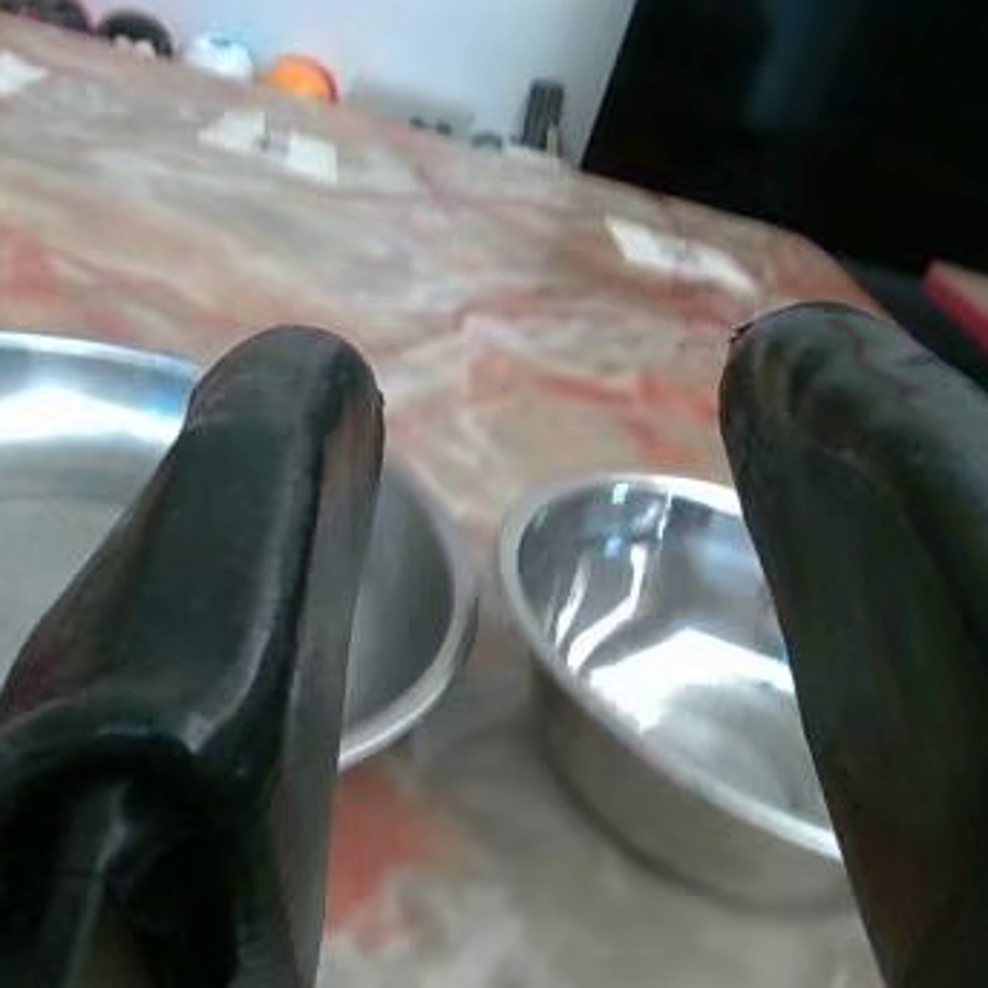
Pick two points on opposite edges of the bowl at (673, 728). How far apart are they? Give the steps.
Real size ~ 10.4 cm
Edges: (606, 477), (718, 892)
Size in pixels = sqrt((718 - 606)**2 + (892 - 477)**2) = 430 px
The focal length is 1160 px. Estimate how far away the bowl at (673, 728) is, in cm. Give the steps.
Depth = focal length * real size / size in pixels = 1160 * 10.4 / 430 = 28.1 cm
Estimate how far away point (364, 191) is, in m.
0.740
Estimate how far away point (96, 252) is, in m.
0.509
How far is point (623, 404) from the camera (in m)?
0.519
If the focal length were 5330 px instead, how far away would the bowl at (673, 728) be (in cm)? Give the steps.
Depth = focal length * real size / size in pixels = 5330 * 10.4 / 430 = 128.9 cm
